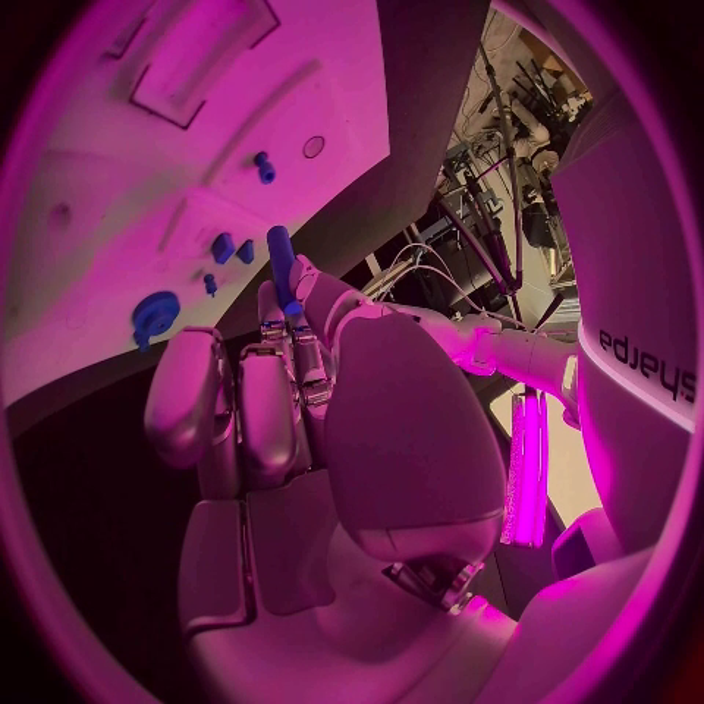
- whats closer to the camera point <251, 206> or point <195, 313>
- Point <251, 206>
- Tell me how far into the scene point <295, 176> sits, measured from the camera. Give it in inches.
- 6.5 inches
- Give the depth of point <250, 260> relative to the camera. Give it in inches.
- 8.4 inches
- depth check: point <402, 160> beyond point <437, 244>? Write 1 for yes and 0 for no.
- 0
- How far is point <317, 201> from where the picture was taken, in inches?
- 9.1 inches
